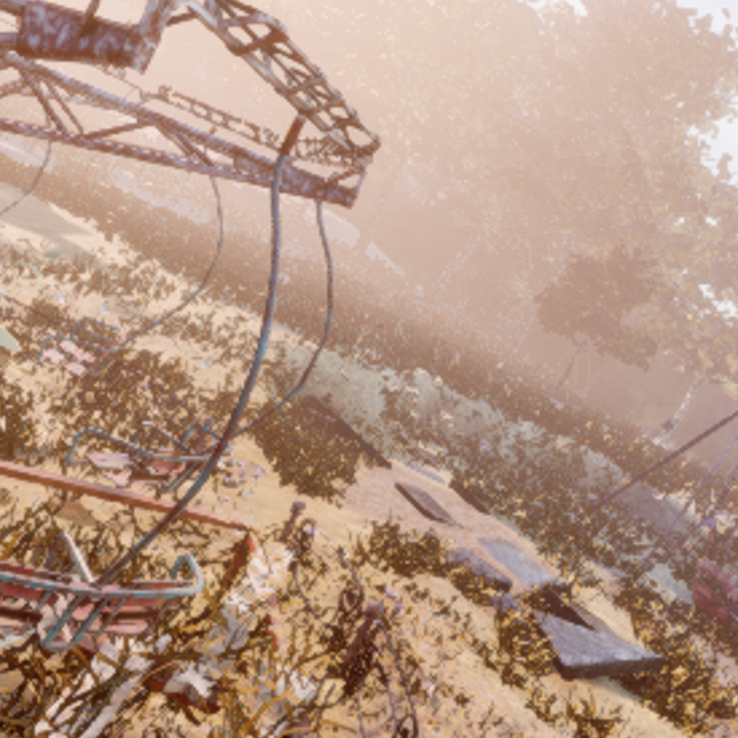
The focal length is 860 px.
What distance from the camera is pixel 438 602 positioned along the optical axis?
34.5 ft

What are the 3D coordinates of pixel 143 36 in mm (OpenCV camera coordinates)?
(-628, -947, 2431)

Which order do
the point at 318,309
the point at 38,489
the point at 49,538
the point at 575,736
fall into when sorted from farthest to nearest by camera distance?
the point at 318,309, the point at 575,736, the point at 38,489, the point at 49,538

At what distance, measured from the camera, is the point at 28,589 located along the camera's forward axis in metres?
3.85

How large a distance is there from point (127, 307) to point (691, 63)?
47838 millimetres

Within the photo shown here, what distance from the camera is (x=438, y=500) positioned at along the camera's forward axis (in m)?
17.1

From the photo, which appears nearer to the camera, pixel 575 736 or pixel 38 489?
pixel 38 489

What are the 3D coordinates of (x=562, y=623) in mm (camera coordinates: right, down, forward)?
(2824, 3631, 12376)

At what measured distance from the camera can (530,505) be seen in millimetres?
20402

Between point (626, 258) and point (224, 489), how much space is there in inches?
1541

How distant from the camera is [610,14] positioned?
240 ft

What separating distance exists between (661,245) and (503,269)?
43.0 feet

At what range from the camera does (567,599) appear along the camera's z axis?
13.6m

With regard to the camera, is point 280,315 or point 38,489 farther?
point 280,315

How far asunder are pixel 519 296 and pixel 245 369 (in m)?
54.4

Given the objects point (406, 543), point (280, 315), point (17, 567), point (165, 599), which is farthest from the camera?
point (280, 315)

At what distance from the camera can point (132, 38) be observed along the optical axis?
8.00 ft

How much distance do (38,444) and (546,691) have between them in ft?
21.3

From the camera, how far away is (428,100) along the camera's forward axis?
231 feet

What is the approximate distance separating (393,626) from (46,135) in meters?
6.30

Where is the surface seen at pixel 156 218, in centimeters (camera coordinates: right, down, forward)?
(-750, -550, 3126)

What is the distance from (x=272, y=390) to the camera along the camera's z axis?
1696 cm

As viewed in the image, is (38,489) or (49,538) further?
(38,489)
